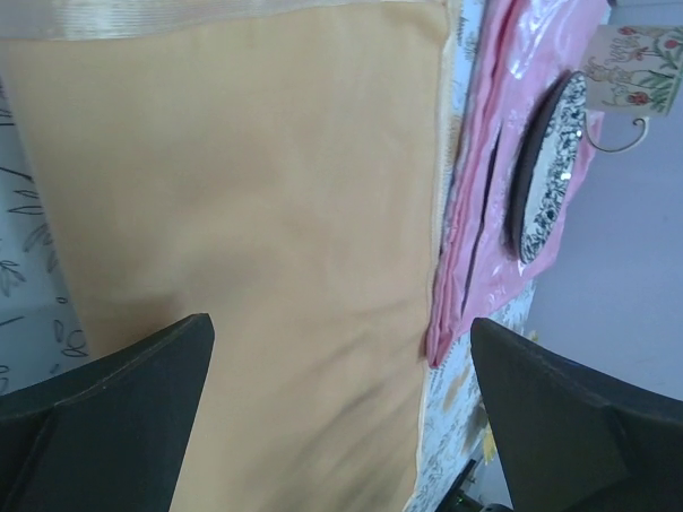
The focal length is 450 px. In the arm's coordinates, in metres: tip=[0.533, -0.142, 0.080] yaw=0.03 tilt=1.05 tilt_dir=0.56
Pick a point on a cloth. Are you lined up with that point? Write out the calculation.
Cloth: pixel (235, 170)
Going straight down, the gripper lands at: (230, 287)
Gap right in the image ≈ 0.006 m
Gap up in the image ≈ 0.045 m
Image right, in the arm's axes = (cos(yaw), sin(yaw)) = (cos(0.03), sin(0.03)) = (1.000, 0.030)
Image up, in the arm's axes = (-sin(yaw), cos(yaw)) = (-0.030, 1.000)
Move = gap right × image right + gap up × image up = 0.006 × (1.000, 0.030) + 0.045 × (-0.030, 1.000) = (0.005, 0.045) m
Target = tip + move = (0.533, -0.142) + (0.005, 0.045) = (0.538, -0.097) m
Length of the move = √(0.005² + 0.045²) = 0.045 m
Lined up (within 0.02 m)? 0.045 ≥ 0.02, so no
